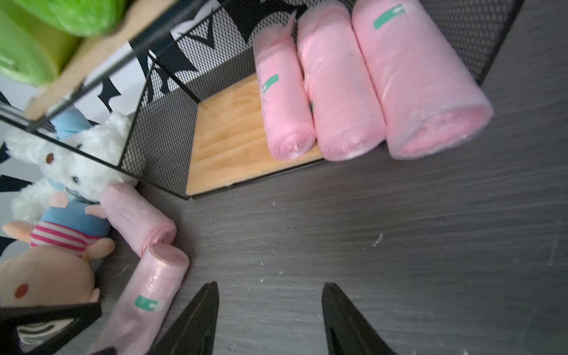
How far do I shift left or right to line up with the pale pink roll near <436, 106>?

Roughly 9.4 centimetres right for the pale pink roll near <436, 106>.

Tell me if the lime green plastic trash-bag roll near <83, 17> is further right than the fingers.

No.

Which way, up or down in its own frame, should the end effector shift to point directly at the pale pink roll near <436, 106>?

In the end effector's frame, the vertical direction toward the pale pink roll near <436, 106> is up.

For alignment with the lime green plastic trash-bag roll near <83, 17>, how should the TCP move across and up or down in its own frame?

The alignment correction needed for the lime green plastic trash-bag roll near <83, 17> in the end effector's frame is 8.2 centimetres left and 10.7 centimetres up.

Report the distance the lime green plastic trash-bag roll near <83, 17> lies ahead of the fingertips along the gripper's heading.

I'd say 4.1 centimetres.

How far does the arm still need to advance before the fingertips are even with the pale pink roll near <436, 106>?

6.0 centimetres more.

